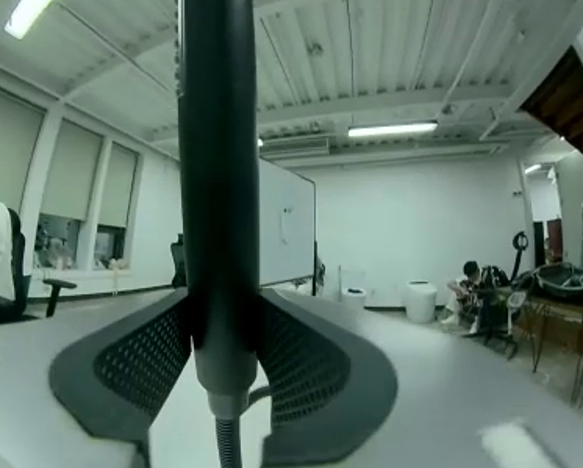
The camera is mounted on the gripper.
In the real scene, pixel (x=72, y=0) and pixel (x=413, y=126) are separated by three hundred eighty centimetres, point to point.
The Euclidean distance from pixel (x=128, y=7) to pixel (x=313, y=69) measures one hundred eighty-eight centimetres.
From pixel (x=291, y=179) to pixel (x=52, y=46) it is two hundred seventy-eight centimetres.
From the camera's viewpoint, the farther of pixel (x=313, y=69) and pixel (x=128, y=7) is pixel (x=313, y=69).
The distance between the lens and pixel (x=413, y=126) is two hundred seventy-two centimetres.
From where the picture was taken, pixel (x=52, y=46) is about one hundred five centimetres away.
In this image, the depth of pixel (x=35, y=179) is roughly one hundred seventy-three centimetres.
